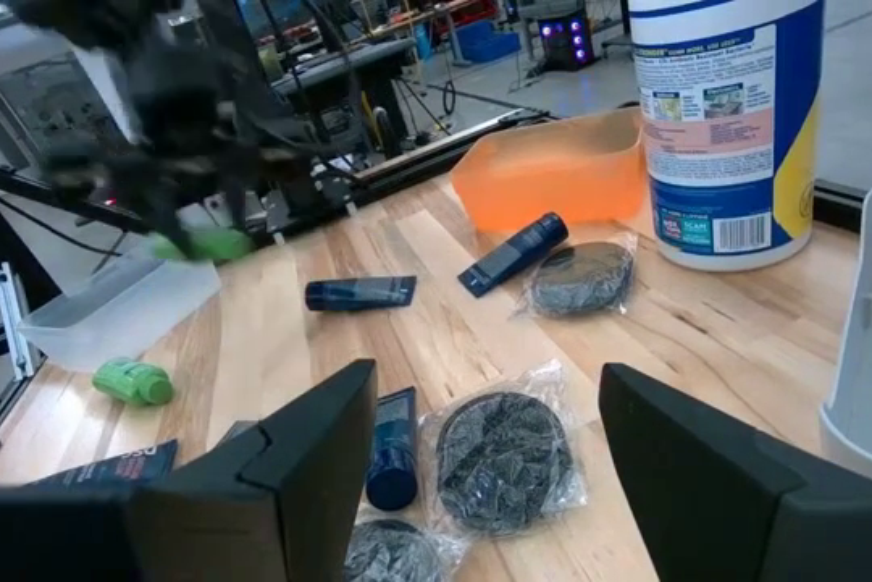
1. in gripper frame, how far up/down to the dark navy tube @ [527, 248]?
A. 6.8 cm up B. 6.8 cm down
B
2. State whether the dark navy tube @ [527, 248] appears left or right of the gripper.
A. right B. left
A
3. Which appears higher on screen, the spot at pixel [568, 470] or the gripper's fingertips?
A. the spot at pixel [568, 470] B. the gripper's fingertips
B
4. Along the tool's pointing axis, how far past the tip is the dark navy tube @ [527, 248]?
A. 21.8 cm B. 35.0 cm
B
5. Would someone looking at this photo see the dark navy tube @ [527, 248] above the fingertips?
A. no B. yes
B
